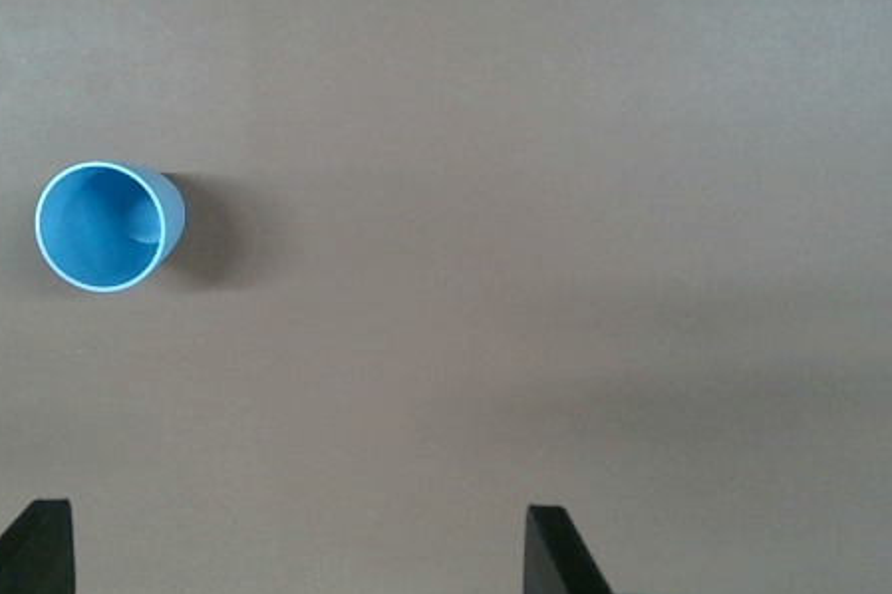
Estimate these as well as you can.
- how far sideways is the light-blue cup from the tool tip
Answer in mm.
- Left: 162 mm.
- How deep is the light-blue cup relative to the fingertips, in the gripper's pointing direction? Answer in mm.
- 393 mm.
